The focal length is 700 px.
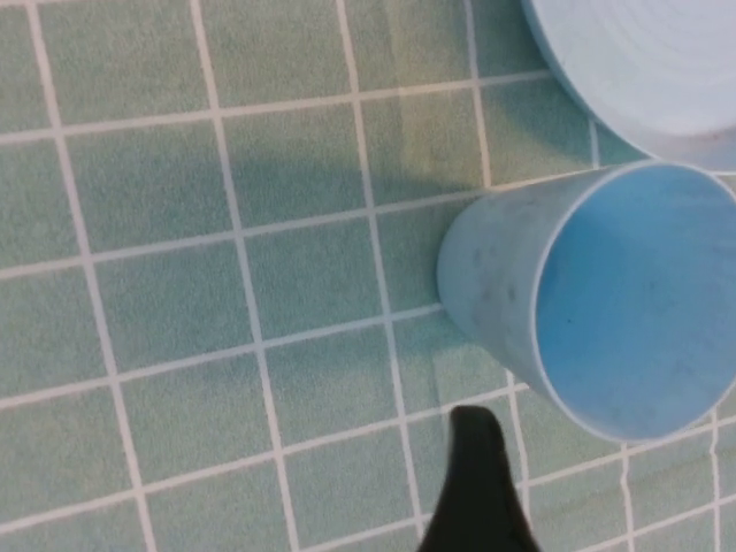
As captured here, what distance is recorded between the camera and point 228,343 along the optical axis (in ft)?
0.881

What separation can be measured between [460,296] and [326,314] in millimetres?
56

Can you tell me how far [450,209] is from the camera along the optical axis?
0.285 metres

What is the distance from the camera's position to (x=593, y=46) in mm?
283

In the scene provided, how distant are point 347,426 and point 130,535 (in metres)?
0.091

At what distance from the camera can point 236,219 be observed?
265 mm

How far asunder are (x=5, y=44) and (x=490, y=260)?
7.08 inches

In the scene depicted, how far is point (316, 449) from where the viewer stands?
28.2 cm

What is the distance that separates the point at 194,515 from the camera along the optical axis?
0.272m

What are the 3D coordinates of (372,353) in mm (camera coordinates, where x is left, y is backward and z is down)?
(0, -284, 29)

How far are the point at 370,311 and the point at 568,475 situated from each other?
12.3cm

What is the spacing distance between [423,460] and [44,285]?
0.536 ft

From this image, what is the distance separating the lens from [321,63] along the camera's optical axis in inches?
10.60

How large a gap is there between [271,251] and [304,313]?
2.8 cm

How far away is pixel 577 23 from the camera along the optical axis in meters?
0.279

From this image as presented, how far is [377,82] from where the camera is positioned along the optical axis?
276mm

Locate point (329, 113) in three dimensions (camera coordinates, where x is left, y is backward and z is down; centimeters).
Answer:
(1.6, -27.2, -6.6)

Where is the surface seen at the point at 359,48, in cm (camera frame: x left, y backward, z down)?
(0.5, -27.3, -9.1)
